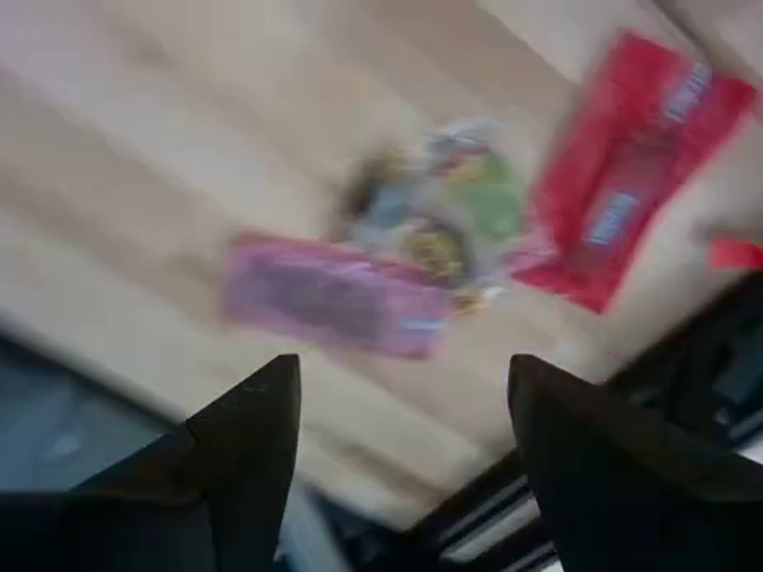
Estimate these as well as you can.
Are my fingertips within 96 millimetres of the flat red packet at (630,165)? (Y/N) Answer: N
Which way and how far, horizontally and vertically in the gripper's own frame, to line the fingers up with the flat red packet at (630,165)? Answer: right: 97 millimetres, up: 29 millimetres
